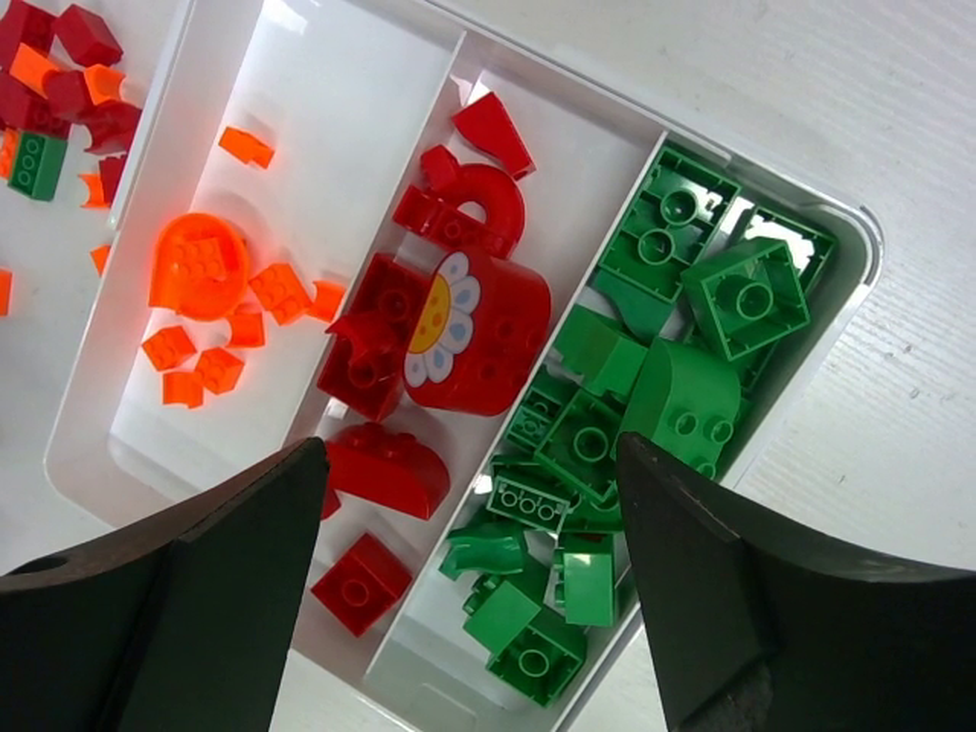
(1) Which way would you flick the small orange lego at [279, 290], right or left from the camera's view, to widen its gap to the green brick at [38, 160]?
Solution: right
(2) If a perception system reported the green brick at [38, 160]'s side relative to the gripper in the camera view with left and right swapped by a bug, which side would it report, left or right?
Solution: right
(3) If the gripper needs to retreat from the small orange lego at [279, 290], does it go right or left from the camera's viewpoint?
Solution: right
